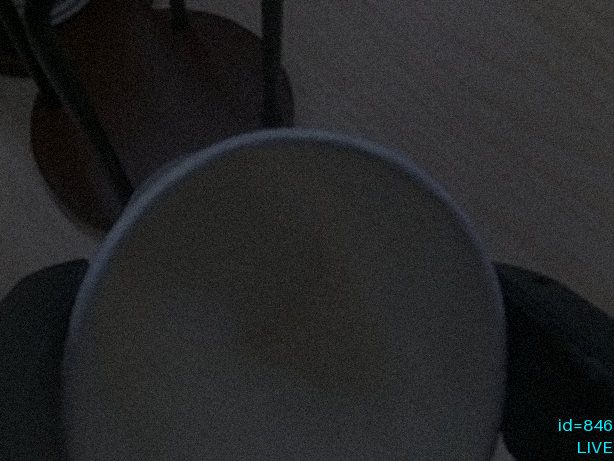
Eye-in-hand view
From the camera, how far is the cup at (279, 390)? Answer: 13.1 centimeters.
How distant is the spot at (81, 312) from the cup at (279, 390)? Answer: 6.8 centimeters.
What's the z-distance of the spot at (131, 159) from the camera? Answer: 23.1 centimeters.
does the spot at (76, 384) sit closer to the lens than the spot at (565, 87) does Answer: Yep.
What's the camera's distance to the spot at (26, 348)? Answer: 6.8 centimeters.
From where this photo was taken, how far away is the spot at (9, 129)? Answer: 24.8 centimeters.
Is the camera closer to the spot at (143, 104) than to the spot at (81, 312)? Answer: Nope.
